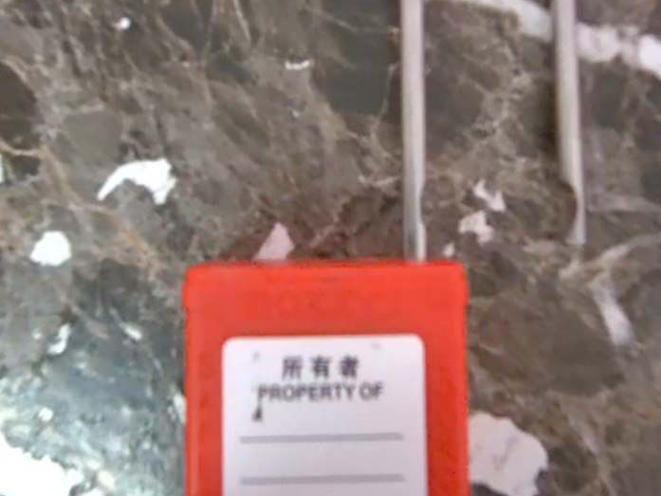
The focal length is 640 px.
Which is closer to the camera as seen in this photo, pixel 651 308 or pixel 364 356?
pixel 364 356

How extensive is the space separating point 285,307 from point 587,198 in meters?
0.055

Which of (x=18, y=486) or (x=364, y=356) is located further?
(x=18, y=486)

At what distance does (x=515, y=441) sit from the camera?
11.0 cm

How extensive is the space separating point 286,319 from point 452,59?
0.050m

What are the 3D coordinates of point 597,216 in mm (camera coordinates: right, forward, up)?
(45, 107, 5)

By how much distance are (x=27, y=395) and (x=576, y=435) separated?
0.301 ft

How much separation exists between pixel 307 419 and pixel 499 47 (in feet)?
0.208

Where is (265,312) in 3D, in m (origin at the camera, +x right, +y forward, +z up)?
(-0.009, 0.087, -0.008)

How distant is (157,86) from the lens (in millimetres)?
105

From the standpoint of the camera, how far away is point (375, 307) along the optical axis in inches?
3.42

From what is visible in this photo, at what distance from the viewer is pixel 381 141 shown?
4.16 inches

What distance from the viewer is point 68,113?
105mm

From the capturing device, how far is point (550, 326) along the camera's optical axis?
10.9 centimetres

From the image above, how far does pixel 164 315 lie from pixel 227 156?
0.088ft

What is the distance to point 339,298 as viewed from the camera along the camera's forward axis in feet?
0.285

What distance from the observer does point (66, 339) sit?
0.108 meters

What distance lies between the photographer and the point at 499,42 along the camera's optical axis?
0.342 feet

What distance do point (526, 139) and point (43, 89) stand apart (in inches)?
3.21

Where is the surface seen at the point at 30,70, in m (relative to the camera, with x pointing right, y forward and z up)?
(-0.050, 0.104, 0.028)

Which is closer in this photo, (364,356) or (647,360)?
(364,356)
